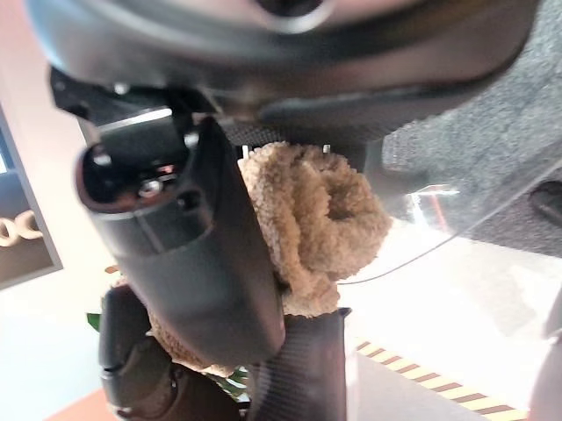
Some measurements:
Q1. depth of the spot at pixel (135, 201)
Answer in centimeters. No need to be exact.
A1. The depth is 6 cm.

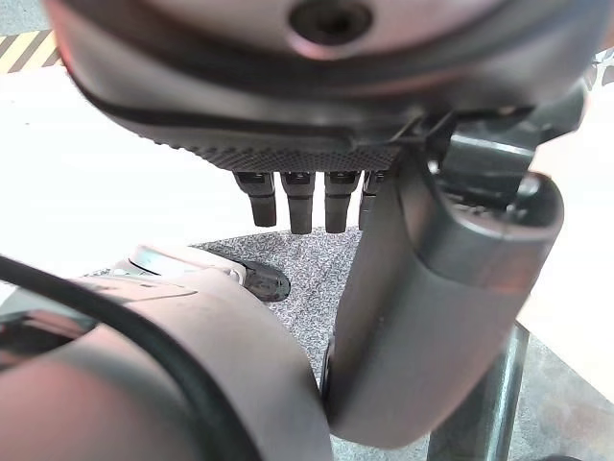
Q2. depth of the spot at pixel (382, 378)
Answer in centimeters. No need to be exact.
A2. The depth is 8 cm.

